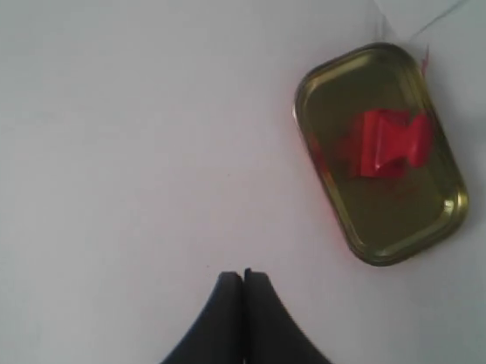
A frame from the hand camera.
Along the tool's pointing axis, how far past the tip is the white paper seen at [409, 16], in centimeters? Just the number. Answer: 19.6
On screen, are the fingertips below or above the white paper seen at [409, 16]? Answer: below
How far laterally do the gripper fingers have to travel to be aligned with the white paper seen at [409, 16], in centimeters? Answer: right 10.8
